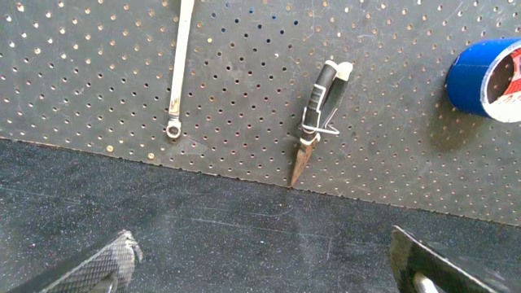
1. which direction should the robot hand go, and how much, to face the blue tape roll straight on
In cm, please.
right 23.1, then up 2.5
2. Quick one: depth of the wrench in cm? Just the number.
32.6
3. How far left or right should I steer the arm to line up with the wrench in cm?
left 11.4
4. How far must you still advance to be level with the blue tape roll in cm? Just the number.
24.8
